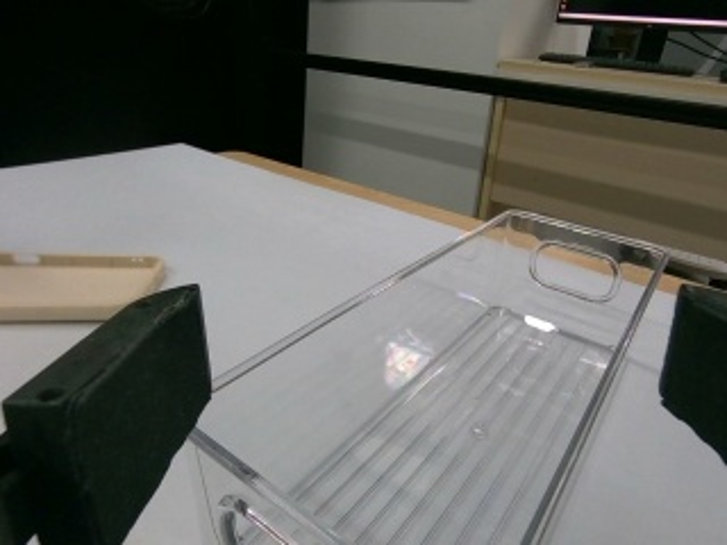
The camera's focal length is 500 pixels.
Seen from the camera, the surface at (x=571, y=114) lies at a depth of 1.33 meters.
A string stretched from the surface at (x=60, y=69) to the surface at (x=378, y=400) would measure 1.41 meters.
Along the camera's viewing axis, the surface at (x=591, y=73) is 1.25 meters out.
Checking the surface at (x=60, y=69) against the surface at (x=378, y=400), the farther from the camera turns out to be the surface at (x=60, y=69).
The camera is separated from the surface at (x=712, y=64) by 1.49 meters.
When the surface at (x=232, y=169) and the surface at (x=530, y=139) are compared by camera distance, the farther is the surface at (x=530, y=139).
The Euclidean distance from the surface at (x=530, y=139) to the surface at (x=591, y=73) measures 0.24 meters.
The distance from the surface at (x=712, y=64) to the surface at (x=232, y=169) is 1.62 meters.
